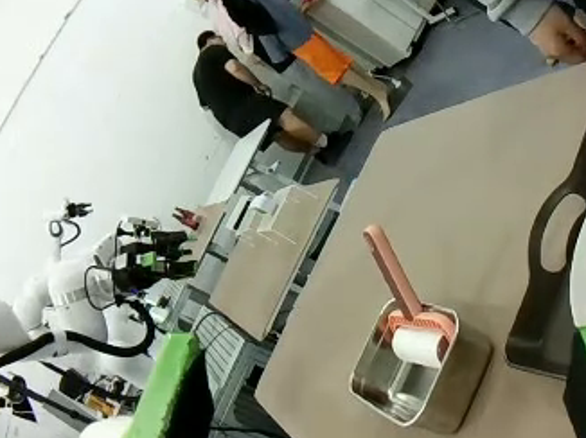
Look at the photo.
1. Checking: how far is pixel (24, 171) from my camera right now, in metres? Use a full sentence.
Measured from the camera, pixel (24, 171) is 4.574 metres away.
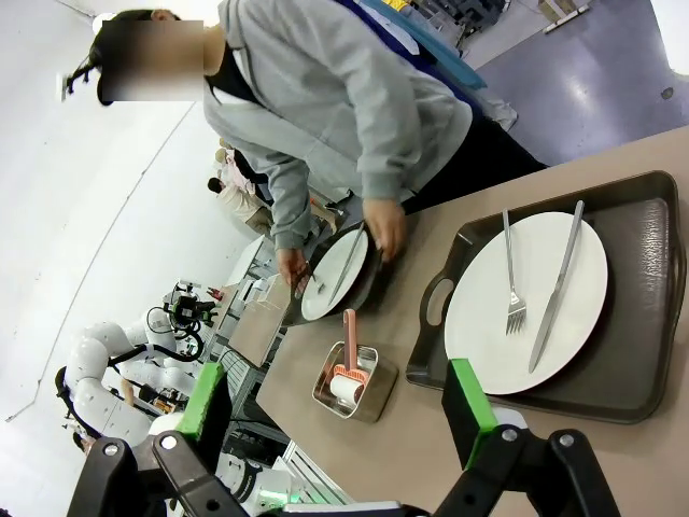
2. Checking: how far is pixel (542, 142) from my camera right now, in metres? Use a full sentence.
Measured from the camera, pixel (542, 142) is 1.945 metres away.
